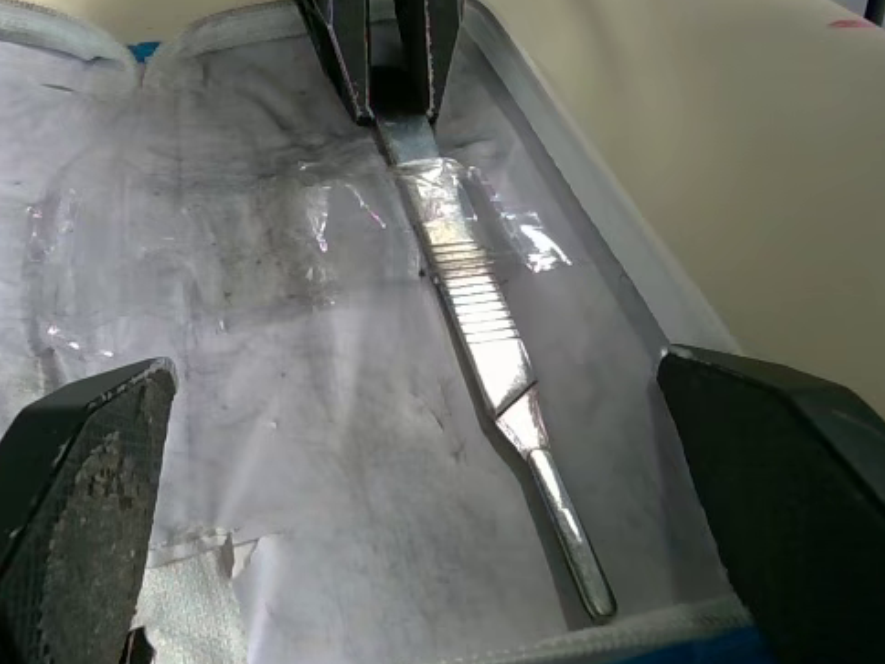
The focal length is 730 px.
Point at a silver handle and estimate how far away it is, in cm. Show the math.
Position in the image: (587, 571)
Edge pixels: (534, 450), (607, 619)
Size in pixels = sqrt((607 - 534)**2 + (619 - 450)**2) = 184 px
Real size ~ 2.2 cm
Distance from the camera = focal length * real size / size in pixels = 730 * 2.2 / 184 = 8.7 cm
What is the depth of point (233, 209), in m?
0.129
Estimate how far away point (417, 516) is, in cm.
9.2
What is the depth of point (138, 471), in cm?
8.1
